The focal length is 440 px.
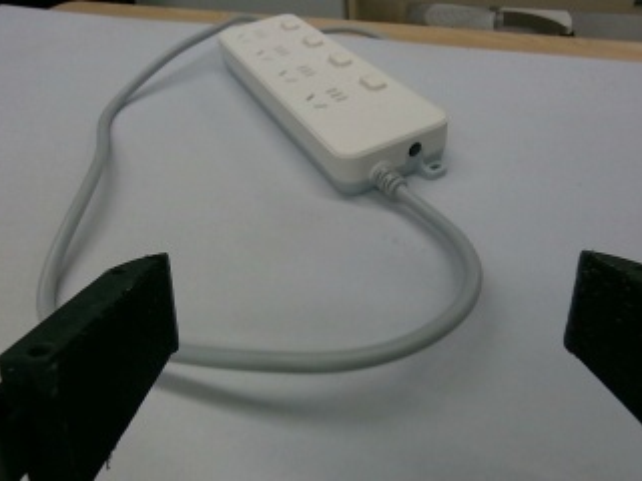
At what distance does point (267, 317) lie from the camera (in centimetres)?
18.6

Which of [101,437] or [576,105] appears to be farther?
[576,105]

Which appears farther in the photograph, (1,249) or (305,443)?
(1,249)

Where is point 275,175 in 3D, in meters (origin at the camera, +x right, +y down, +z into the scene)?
(-0.026, -0.038, 0.258)

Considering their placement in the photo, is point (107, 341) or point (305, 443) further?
point (305, 443)

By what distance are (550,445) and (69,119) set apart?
0.37 meters

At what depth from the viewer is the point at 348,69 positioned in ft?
0.93

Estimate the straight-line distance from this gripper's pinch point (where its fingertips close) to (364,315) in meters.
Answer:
0.07

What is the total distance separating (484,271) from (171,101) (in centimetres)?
26.9

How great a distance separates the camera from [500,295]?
0.595 feet

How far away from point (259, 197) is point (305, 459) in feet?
0.47

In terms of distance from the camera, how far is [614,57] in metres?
0.37

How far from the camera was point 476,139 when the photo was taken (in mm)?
265

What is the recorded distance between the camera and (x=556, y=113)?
27.7cm

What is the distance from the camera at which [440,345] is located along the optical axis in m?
0.17

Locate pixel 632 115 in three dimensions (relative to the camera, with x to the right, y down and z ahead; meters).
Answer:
(0.196, -0.079, 0.266)

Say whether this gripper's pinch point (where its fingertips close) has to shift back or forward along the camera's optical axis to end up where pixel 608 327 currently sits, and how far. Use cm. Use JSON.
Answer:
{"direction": "back", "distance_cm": 3.0}

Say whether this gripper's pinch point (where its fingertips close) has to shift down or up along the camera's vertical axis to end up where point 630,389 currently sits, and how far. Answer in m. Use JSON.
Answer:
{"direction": "down", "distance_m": 0.021}

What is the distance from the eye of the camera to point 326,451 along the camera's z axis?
0.473 feet

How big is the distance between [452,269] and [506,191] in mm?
65

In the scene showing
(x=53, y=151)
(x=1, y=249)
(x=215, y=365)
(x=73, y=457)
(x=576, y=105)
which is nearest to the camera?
(x=73, y=457)

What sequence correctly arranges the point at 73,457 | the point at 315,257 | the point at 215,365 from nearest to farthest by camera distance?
the point at 73,457 < the point at 215,365 < the point at 315,257

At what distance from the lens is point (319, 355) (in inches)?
6.28

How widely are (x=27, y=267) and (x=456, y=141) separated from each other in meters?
0.25

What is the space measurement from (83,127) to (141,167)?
0.09 m

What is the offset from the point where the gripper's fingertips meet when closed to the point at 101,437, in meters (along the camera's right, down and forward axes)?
(-0.046, 0.024, -0.044)

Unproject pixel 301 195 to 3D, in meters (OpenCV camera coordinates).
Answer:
(-0.010, -0.025, 0.242)
